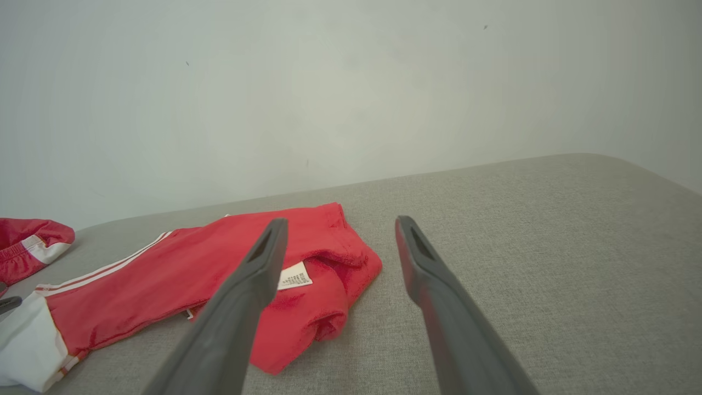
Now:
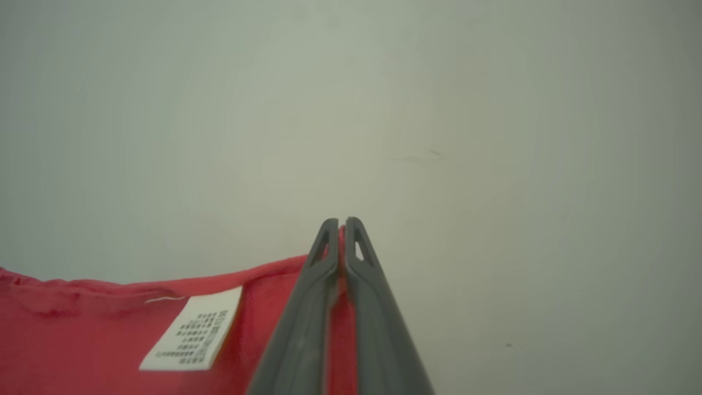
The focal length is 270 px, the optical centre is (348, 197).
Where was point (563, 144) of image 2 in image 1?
out of view
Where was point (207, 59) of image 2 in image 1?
out of view
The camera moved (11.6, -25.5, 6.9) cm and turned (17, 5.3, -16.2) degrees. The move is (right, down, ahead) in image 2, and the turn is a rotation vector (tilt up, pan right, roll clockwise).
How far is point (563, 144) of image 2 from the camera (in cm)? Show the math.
Match in image 1: out of view, so can't triangulate
Estimated depth ≈ 33.8 cm
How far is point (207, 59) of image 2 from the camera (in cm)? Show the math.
Match in image 1: out of view, so can't triangulate
Estimated depth ≈ 39.6 cm
